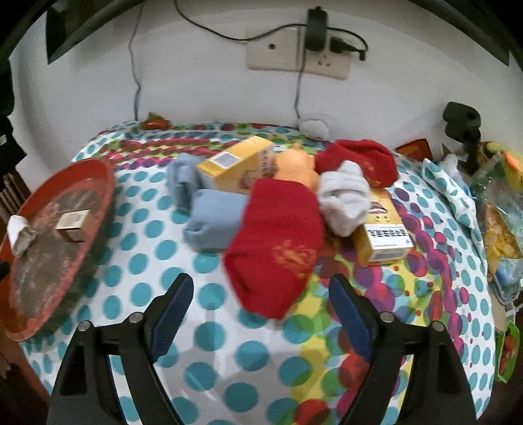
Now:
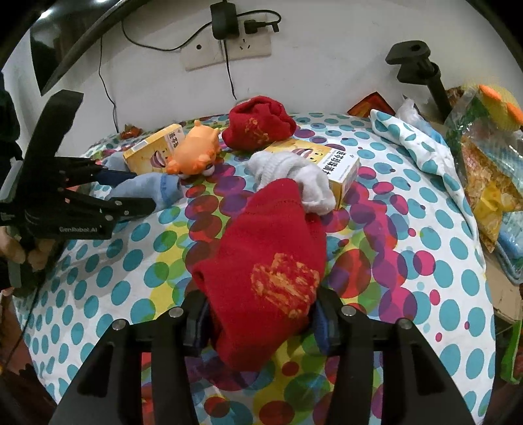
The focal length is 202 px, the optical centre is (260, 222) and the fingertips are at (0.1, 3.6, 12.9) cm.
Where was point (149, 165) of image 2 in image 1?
[235, 186]
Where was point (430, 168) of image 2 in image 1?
[464, 221]
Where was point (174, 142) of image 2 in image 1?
[263, 160]
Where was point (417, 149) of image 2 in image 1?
[457, 204]
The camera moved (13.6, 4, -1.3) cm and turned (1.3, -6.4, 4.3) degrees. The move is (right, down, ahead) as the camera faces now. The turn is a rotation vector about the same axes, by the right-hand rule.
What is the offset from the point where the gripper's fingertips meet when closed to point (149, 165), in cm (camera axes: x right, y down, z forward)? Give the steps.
In image 1: (235, 186)
Lens distortion: too large to triangulate
Depth ≈ 22.5 cm
Right of the camera ≈ -14.2 cm
Down from the camera ≈ -7.2 cm
From the fingertips = (right, down, depth) - fingertips = (-14.2, -7.2, 22.5) - (0.1, 3.6, 12.9) = (-14.3, -10.8, 9.6) cm
Between the fingers? no
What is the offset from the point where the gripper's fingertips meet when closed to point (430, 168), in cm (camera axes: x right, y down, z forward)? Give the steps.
In image 1: (464, 221)
Lens distortion: too large to triangulate
Depth ≈ 16.5 cm
Right of the camera ≈ 19.6 cm
Down from the camera ≈ -6.1 cm
From the fingertips = (right, down, depth) - fingertips = (19.6, -6.1, 16.5) - (0.1, 3.6, 12.9) = (19.5, -9.7, 3.6) cm
Between the fingers? no
